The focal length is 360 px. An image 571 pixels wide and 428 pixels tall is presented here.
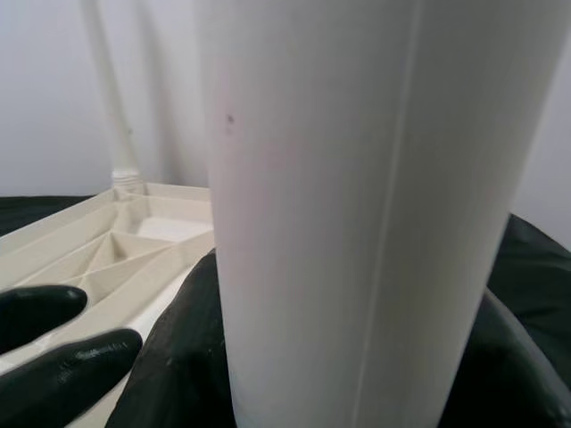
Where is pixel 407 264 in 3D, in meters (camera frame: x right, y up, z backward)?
(0.017, -0.008, -0.052)

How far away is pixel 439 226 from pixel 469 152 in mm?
11

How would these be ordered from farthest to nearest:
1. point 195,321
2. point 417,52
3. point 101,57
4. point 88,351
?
point 101,57 → point 88,351 → point 195,321 → point 417,52

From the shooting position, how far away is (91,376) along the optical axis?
0.123 m

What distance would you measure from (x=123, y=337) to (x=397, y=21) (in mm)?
141

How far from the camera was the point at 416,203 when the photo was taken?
0.048 metres

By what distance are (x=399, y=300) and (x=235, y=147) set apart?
1.30 inches

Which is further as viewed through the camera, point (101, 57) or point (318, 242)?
point (101, 57)

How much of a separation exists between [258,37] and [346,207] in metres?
0.024

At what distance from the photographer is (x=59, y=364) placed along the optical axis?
118 millimetres

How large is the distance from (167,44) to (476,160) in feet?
1.906

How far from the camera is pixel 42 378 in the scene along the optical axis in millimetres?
114

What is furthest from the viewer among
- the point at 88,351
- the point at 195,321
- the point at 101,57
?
the point at 101,57

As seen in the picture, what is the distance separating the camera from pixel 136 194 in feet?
1.816

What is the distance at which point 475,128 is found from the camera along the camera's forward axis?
4.5 centimetres

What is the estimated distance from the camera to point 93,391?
0.123 metres

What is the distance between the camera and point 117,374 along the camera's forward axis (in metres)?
0.129

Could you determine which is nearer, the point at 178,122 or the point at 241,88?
the point at 241,88

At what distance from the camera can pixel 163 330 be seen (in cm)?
6.1

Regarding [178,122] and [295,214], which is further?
[178,122]

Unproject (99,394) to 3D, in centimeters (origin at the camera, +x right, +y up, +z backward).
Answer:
(-6.5, -6.4, -12.4)

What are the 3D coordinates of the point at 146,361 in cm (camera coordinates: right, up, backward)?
(-2.2, -2.4, -5.7)

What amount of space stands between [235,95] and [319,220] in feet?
0.065
